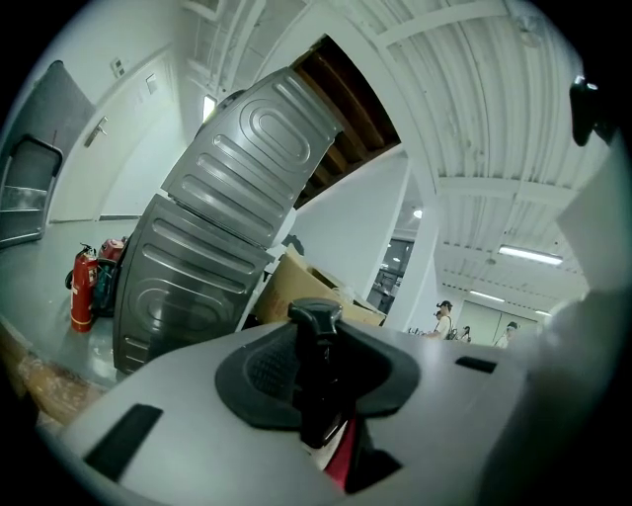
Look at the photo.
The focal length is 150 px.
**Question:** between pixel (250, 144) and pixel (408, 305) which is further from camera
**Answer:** pixel (408, 305)

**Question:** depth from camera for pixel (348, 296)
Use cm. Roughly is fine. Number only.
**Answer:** 74

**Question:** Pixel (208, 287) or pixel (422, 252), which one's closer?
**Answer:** pixel (208, 287)

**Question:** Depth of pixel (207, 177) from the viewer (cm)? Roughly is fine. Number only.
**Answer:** 42

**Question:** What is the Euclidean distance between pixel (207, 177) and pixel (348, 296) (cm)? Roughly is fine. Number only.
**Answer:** 81

